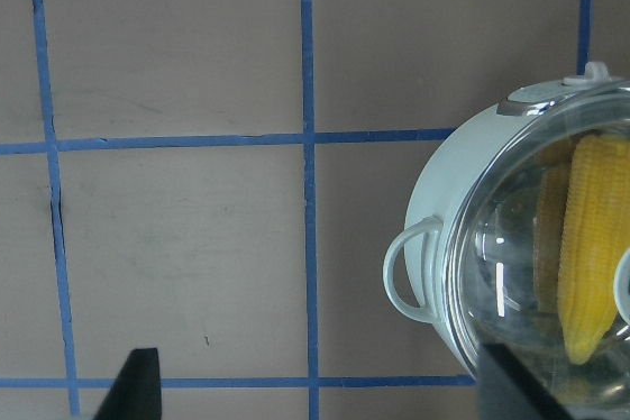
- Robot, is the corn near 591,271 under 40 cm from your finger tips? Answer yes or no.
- Yes
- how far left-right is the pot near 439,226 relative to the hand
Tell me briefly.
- 10.0 cm right or so.
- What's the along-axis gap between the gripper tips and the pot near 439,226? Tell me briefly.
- Still 19.4 cm.
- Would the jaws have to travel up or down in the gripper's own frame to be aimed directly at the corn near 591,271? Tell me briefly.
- Move the gripper down.
